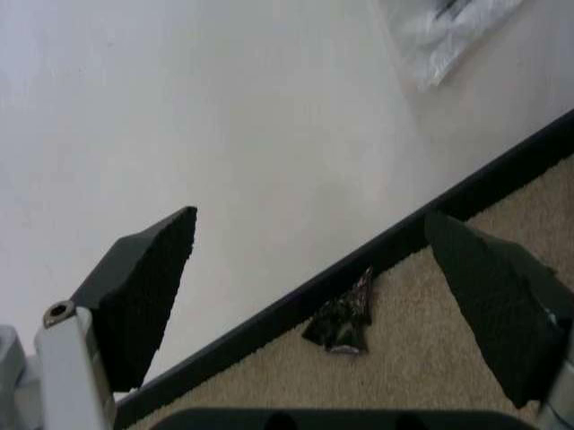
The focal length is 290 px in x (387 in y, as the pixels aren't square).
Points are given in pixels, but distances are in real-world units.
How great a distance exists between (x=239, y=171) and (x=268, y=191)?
0.142ft

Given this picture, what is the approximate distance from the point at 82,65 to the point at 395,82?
374 millimetres

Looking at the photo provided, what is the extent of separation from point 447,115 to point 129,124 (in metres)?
0.41

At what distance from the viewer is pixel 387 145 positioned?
0.38 metres

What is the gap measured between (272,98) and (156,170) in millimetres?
171

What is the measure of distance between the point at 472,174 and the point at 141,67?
45.2 cm

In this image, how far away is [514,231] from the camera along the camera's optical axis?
1.270 ft

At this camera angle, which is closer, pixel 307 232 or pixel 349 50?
pixel 349 50

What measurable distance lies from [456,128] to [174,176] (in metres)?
0.38

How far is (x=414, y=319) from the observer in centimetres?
39.0

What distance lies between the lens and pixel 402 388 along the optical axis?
0.35 m

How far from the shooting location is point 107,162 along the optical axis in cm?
38.3

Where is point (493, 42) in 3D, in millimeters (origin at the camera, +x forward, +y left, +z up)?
(341, -246, 155)

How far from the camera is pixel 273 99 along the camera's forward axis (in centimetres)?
35.0

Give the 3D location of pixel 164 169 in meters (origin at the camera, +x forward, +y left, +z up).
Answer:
(0.385, 0.161, 0.047)

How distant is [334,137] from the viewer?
14.54 inches

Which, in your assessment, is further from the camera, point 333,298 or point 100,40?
point 333,298

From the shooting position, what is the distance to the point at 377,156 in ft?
1.26

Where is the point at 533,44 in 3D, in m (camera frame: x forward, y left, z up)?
(0.348, -0.298, 0.156)

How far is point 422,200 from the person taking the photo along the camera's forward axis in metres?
0.42

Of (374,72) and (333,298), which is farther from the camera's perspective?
(333,298)
